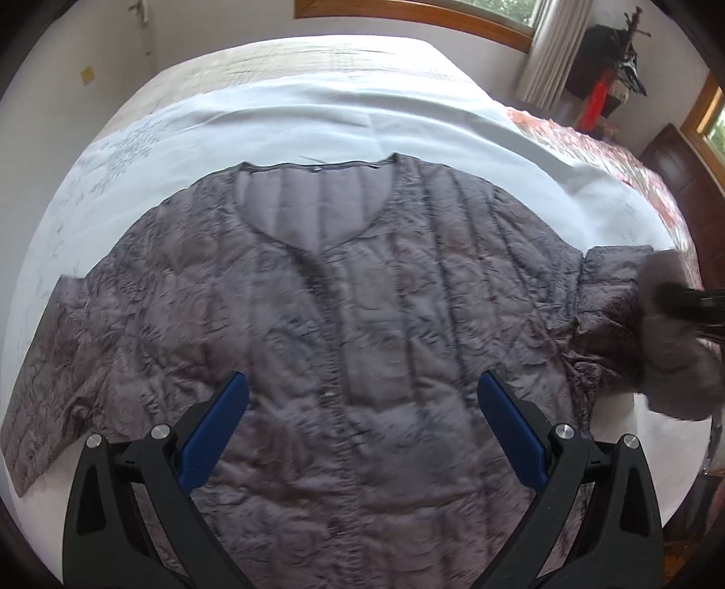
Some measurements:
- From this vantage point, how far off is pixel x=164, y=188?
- 25.1 cm
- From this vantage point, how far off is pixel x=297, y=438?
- 14.7 cm
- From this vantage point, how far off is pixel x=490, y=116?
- 36.4 cm
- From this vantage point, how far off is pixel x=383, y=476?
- 13.9 cm
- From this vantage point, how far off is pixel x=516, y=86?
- 121.2 cm
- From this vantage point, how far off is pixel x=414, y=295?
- 19.7 cm
